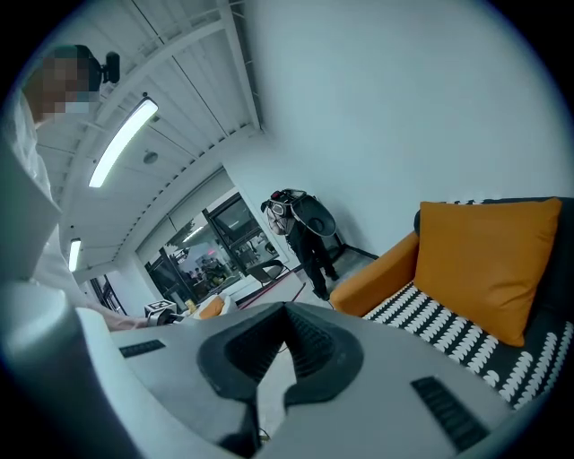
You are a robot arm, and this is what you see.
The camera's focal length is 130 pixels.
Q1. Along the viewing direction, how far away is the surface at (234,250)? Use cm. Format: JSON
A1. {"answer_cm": 250.2}

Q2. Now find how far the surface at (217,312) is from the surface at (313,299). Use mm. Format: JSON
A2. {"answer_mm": 1522}

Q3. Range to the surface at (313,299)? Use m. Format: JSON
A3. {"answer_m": 1.388}

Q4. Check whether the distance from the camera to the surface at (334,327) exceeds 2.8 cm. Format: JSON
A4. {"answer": true}

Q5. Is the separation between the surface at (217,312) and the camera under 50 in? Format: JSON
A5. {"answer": false}

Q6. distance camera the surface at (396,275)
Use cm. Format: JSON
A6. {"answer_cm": 50.8}

